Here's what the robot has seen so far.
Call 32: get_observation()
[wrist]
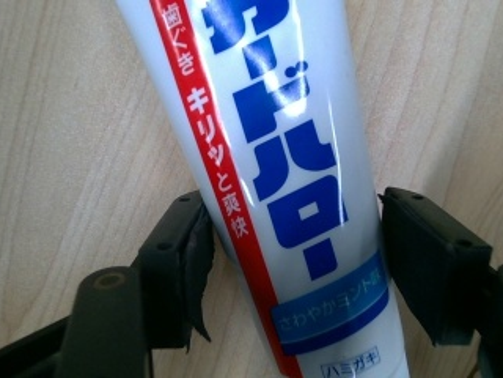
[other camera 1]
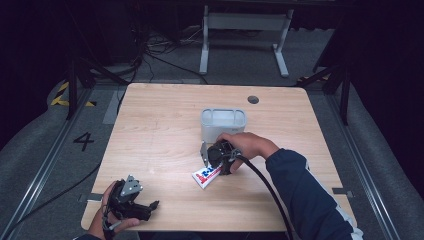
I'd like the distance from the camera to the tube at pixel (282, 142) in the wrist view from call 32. About 67 millimetres.
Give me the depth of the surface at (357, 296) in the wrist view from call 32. About 76 millimetres.
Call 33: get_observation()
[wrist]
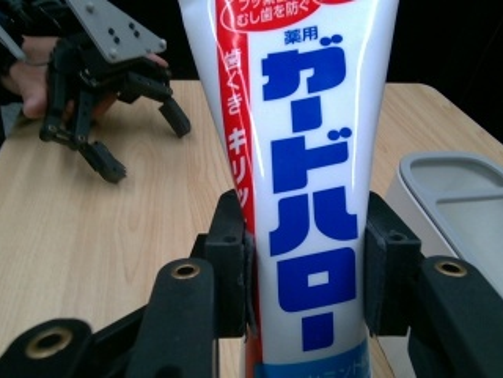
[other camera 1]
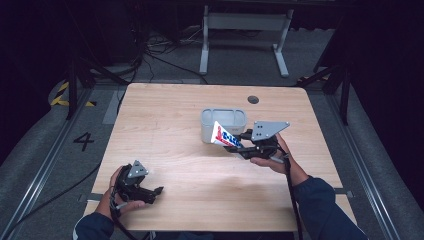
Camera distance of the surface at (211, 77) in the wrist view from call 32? About 64 millimetres.
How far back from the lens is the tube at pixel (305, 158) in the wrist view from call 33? About 78 millimetres.
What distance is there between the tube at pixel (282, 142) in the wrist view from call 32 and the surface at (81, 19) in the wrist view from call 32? About 70 millimetres.
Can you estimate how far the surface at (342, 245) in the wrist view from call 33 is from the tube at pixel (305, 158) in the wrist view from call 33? About 22 millimetres.
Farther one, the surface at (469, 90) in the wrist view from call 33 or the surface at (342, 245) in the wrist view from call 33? The surface at (469, 90) in the wrist view from call 33.
